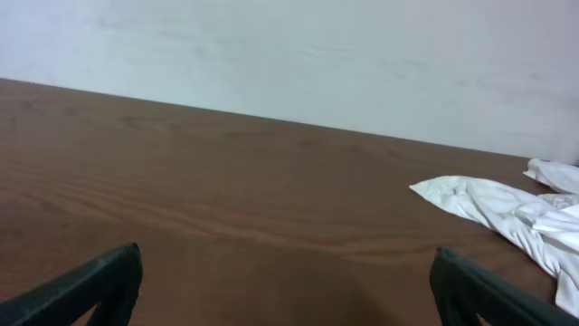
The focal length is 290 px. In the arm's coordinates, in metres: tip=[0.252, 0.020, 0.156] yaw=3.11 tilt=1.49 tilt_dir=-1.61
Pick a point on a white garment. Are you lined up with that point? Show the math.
White garment: at (539, 226)
Spot straight below the gripper: below the picture
Error right in the picture: about 0.325 m
Error up in the picture: about 0.215 m
Picture right, in the arm's axes = (cos(yaw), sin(yaw)) = (cos(3.11), sin(3.11)) = (-1.000, 0.032)
Picture up, in the arm's axes = (-sin(yaw), cos(yaw)) = (-0.032, -1.000)
Move = error right * picture right + error up * picture up = 0.325 * (-1.000, 0.032) + 0.215 * (-0.032, -1.000) = (-0.332, -0.205) m
New position = tip + move = (0.252, 0.020) + (-0.332, -0.205) = (-0.080, -0.185) m
Distance to move = sqrt((-0.332)^2 + (-0.205)^2) = 0.390 m
Lined up (within 0.02 m)? 0.390 >= 0.02, so no
